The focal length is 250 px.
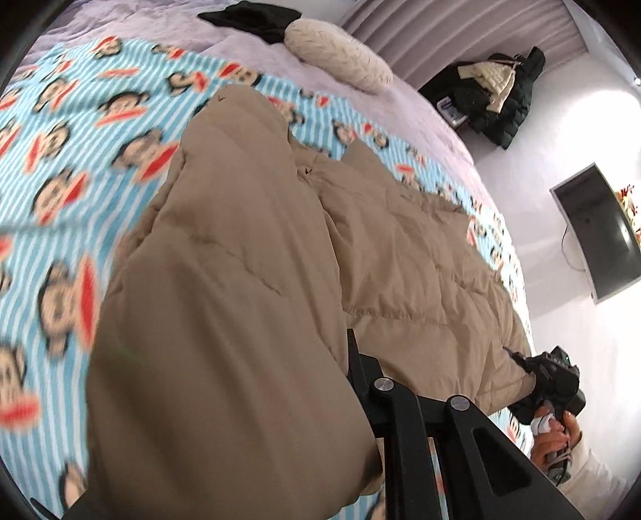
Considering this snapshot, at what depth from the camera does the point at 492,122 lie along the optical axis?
1.192 m

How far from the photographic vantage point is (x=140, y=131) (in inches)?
7.41

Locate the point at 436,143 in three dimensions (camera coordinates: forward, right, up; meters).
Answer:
(0.716, 0.397, 0.455)

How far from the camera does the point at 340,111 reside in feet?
1.285

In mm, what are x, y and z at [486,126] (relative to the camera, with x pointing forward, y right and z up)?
(1236, 1166, 1049)

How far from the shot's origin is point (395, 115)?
0.594 m

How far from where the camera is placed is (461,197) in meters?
0.596

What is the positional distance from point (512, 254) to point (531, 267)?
83.8cm

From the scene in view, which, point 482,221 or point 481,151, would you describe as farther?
point 481,151

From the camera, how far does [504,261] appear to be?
1.915 ft

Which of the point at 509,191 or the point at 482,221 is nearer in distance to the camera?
the point at 482,221

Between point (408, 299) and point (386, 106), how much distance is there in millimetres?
670

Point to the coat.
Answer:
(248, 320)

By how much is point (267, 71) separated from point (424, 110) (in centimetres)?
84.8

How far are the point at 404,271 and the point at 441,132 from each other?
3.198 feet

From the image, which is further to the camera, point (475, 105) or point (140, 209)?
point (475, 105)

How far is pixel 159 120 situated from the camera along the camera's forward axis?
20.6cm

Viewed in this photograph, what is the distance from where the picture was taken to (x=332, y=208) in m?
0.176
